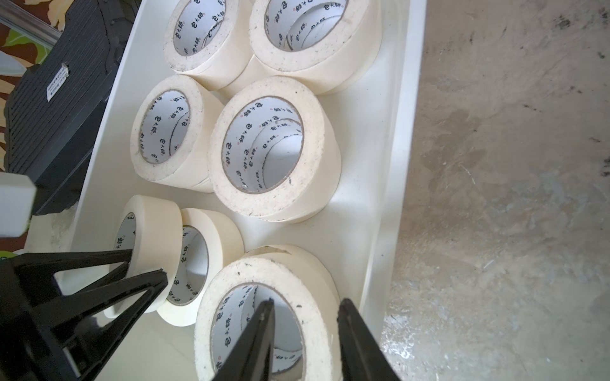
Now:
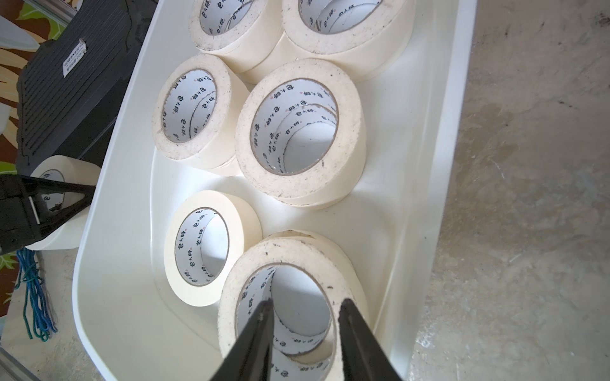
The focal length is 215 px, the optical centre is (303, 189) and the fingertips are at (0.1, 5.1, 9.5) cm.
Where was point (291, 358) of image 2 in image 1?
[272, 376]
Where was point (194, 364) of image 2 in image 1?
out of view
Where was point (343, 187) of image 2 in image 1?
[315, 201]
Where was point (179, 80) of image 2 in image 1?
[155, 101]
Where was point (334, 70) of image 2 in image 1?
[299, 87]
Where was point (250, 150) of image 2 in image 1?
[221, 169]
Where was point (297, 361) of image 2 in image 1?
[276, 379]
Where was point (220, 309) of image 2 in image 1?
[195, 331]
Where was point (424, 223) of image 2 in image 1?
[380, 240]
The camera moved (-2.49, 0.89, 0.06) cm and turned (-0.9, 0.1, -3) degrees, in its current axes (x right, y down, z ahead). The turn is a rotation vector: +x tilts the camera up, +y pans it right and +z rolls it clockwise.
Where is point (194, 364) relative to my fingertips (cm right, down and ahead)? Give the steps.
Same point in image 1: out of view, so can't triangulate
Depth by eye ≈ 21.4 cm
Right of the camera ≈ -10.9 cm
Down from the camera ≈ 16.3 cm
From the fingertips = (right, down, depth) − fingertips = (-10.9, 16.3, 21.4) − (0.1, 5.1, 9.5) = (-11.0, 11.2, 11.9) cm
Between the fingers? no
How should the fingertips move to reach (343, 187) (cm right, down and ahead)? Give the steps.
Same point in image 1: (315, 201)
Lens distortion: small
Corrected for the turn = (315, 201) rotated by (0.9, -0.1, 3) degrees = (314, 198)
Disparity in x = 314 − 343 = -29 px
Pixels from centre = 314 − 303 = 11 px
Depth = (focal length × move right − pixels from centre × move ahead) ÷ disparity = (215 × (-2.49) − 11 × 0.06) ÷ (-29) = (-535.35 − 0.66) ÷ (-29) = -536.01 ÷ (-29) = 18.5 cm
Right of the camera = (x − centre x) × depth ÷ focal length = (343 − 303) × 18.5 ÷ 215 = 3.4 cm
Down from the camera = (y − centre y) × depth ÷ focal length = (187 − 189) × 18.5 ÷ 215 = -0.2 cm
From the fingertips = (right, down, depth) − fingertips = (3.4, -0.2, 18.5) − (0.1, 5.1, 9.5) = (3.3, -5.3, 9.0) cm
Between the fingers? no
